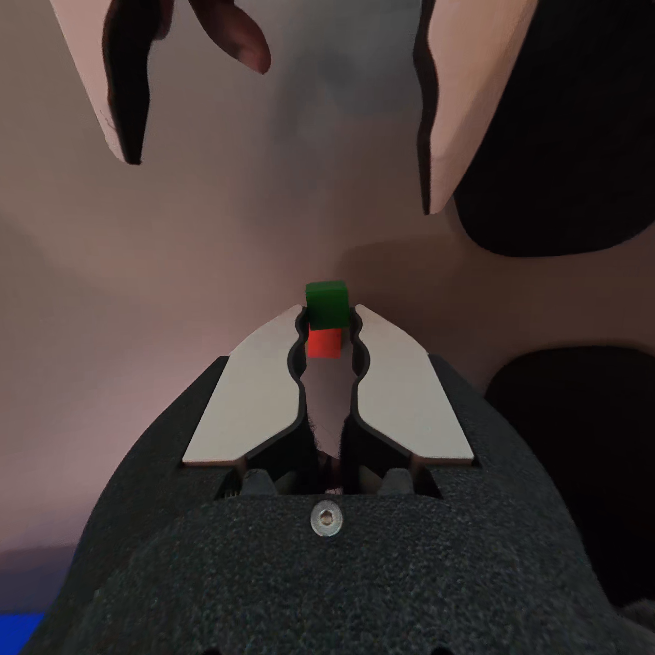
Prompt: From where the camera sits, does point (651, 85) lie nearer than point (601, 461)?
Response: Yes

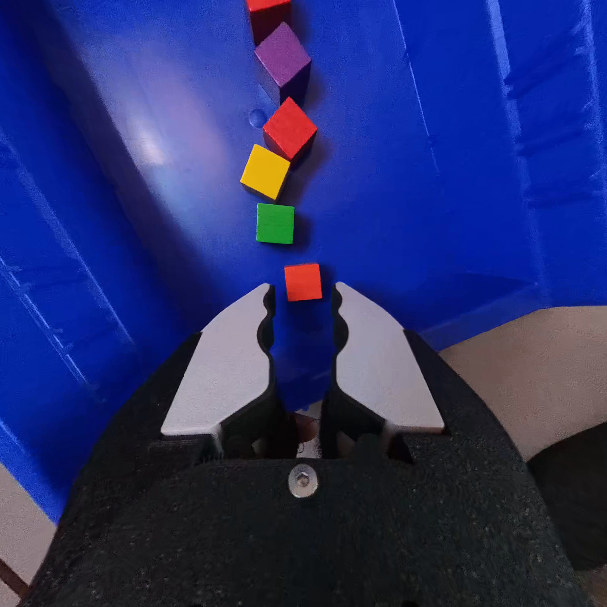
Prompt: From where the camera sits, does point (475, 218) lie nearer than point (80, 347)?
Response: No

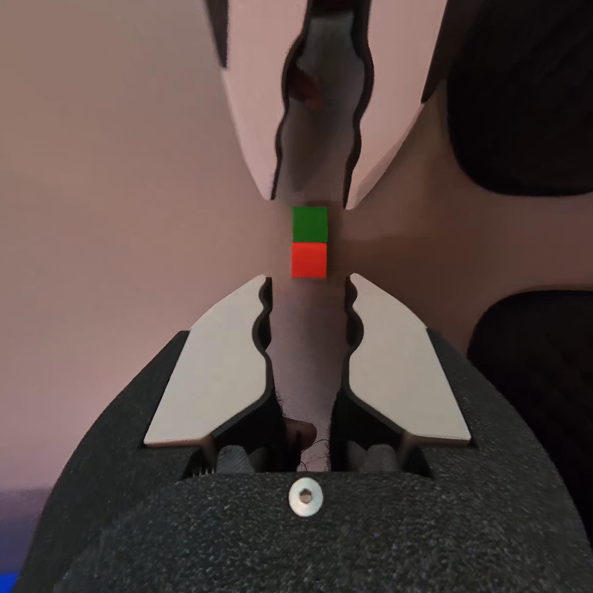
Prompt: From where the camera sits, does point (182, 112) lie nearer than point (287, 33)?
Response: No

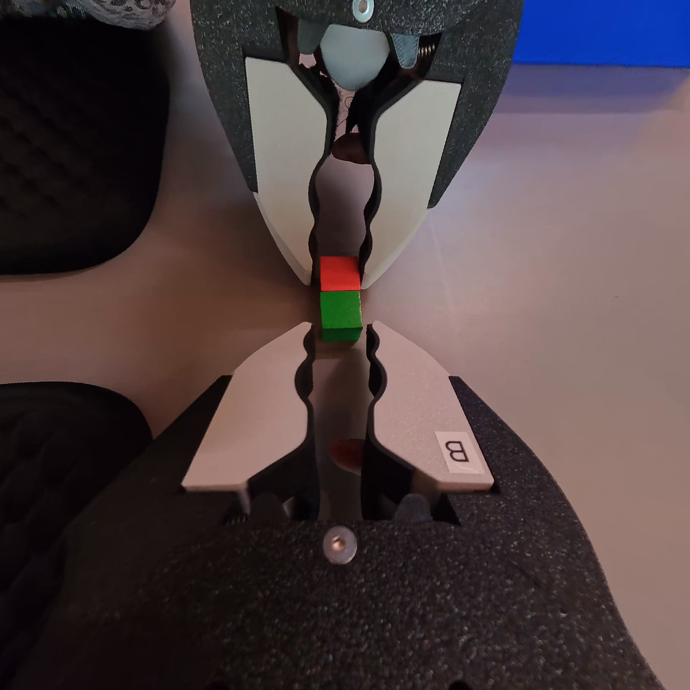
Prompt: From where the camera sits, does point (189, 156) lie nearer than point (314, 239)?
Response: No

